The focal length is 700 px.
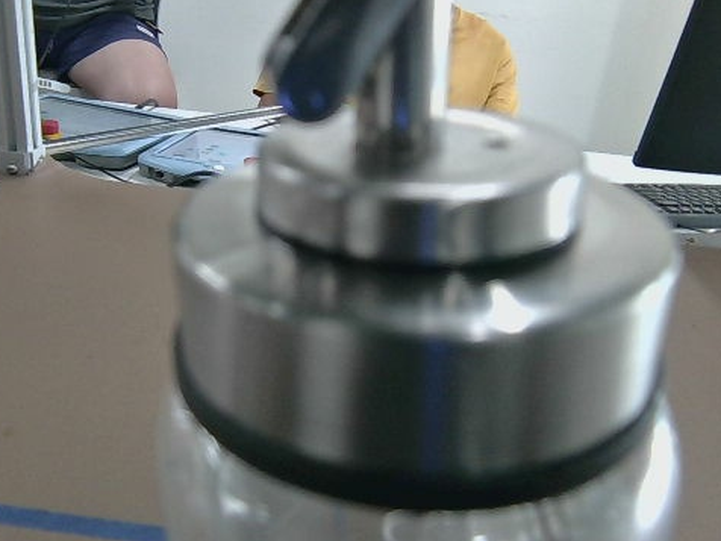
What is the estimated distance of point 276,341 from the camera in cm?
21.5

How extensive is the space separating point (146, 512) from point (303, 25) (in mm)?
221

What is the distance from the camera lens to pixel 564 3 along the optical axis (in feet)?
7.685

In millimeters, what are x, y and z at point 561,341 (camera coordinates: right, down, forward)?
(67, 24, 238)

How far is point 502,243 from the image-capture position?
0.750 ft

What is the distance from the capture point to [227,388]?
23.3cm

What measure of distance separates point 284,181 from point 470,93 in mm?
1301

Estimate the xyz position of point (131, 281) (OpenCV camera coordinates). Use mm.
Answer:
(-160, 7, 480)

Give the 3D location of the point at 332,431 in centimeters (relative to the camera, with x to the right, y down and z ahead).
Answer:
(-0.9, 5.0, 21.8)

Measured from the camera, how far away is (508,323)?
222mm

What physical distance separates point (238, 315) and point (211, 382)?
1.32 inches

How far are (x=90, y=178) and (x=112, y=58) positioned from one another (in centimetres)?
93.0

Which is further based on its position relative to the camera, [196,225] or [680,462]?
[680,462]

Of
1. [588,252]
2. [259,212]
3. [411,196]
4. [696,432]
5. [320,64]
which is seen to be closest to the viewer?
[320,64]

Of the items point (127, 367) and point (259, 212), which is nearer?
point (259, 212)

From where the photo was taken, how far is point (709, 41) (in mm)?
676

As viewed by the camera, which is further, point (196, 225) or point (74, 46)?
point (74, 46)

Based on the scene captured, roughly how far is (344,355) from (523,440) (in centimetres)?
7.5

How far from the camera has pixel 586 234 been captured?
31.9 centimetres

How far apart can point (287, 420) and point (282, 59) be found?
0.111 meters

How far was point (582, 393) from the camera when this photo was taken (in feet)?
0.853

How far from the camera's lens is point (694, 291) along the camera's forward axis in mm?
572

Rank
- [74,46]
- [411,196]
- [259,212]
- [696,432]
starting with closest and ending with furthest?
1. [411,196]
2. [259,212]
3. [696,432]
4. [74,46]
